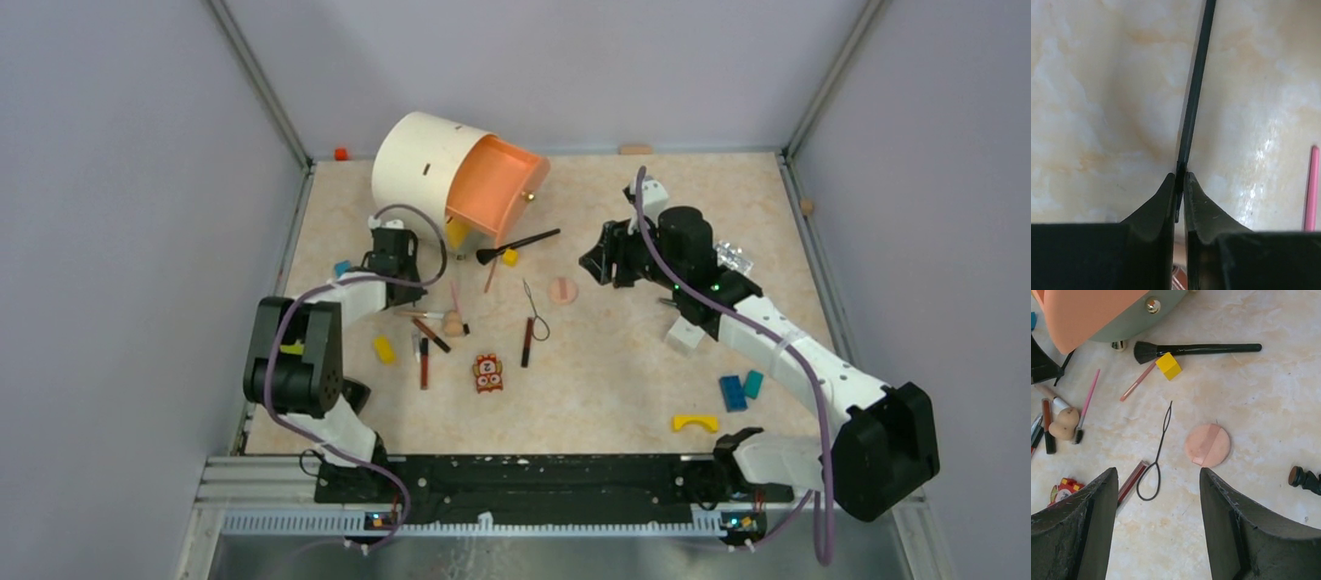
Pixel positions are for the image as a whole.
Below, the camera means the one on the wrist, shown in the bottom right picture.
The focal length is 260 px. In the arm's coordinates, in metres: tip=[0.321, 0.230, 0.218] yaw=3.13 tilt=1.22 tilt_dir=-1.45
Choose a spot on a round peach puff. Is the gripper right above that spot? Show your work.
Round peach puff: pixel (1207, 446)
Going straight down, the gripper lands at: (1215, 501)
Error right in the picture ≈ -0.004 m
Error up in the picture ≈ 0.068 m
Picture right, in the arm's axes = (cos(yaw), sin(yaw)) = (cos(3.13), sin(3.13)) = (-1.000, 0.012)
Picture up, in the arm's axes = (-sin(yaw), cos(yaw)) = (-0.012, -1.000)
Move = error right × picture right + error up × picture up = -0.004 × (-1.000, 0.012) + 0.068 × (-0.012, -1.000) = (0.003, -0.068) m
Target = tip + move = (0.321, 0.230) + (0.003, -0.068) = (0.324, 0.162) m
Length of the move = √(0.003² + (-0.068)²) = 0.068 m
Lined up (within 0.02 m)? 0.068 ≥ 0.02, so no
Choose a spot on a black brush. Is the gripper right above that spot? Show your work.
Black brush: pixel (1193, 349)
Going straight down, the gripper lands at: (1215, 501)
Error right in the picture ≈ -0.015 m
Error up in the picture ≈ 0.215 m
Picture right, in the arm's axes = (cos(yaw), sin(yaw)) = (cos(3.13), sin(3.13)) = (-1.000, 0.012)
Picture up, in the arm's axes = (-sin(yaw), cos(yaw)) = (-0.012, -1.000)
Move = error right × picture right + error up × picture up = -0.015 × (-1.000, 0.012) + 0.215 × (-0.012, -1.000) = (0.012, -0.215) m
Target = tip + move = (0.321, 0.230) + (0.012, -0.215) = (0.333, 0.015) m
Length of the move = √(0.012² + (-0.215)²) = 0.215 m
Lined up (within 0.02 m)? 0.215 ≥ 0.02, so no
